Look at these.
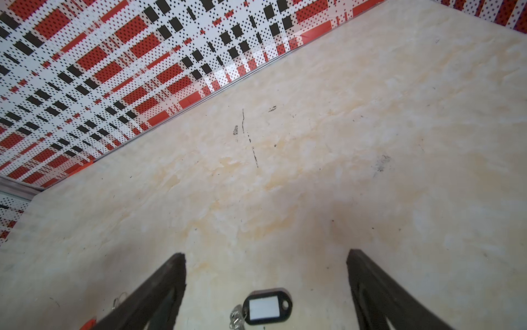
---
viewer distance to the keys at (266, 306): 17.2 cm
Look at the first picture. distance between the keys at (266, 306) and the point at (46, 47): 60.7 cm
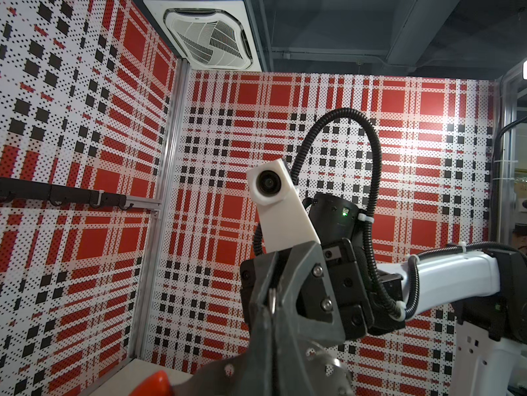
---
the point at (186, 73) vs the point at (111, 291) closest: the point at (111, 291)
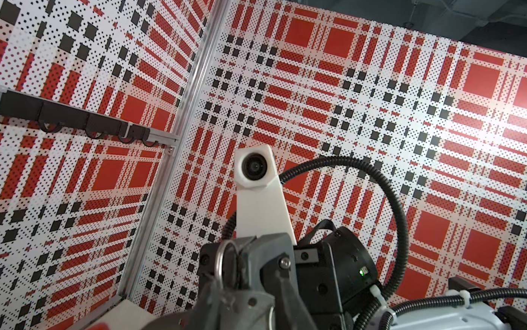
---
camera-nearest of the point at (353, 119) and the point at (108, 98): the point at (108, 98)
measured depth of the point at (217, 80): 76.2 cm
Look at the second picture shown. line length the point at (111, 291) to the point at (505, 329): 85.8 cm
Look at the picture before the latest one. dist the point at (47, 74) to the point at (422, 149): 92.3 cm
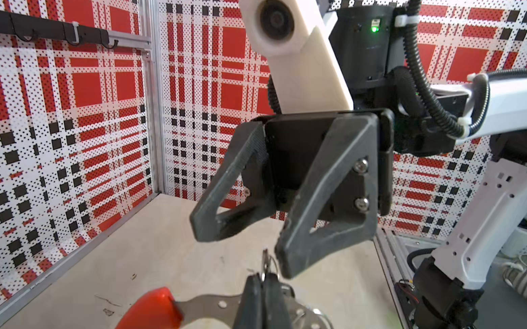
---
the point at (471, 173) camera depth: 63.5 cm
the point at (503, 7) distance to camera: 50.2 cm
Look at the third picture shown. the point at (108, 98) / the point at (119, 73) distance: 5.2 cm
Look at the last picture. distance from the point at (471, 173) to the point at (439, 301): 42.1 cm
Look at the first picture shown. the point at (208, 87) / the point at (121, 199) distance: 31.7 cm
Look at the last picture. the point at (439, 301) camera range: 38.5 cm
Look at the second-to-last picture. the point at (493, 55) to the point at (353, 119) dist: 35.9 cm
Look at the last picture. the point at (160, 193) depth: 79.1 cm
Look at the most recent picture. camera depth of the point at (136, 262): 53.3 cm
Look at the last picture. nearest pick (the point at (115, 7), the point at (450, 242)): the point at (450, 242)
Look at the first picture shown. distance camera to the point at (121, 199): 37.4 cm
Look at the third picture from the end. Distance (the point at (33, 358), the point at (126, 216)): 33.1 cm
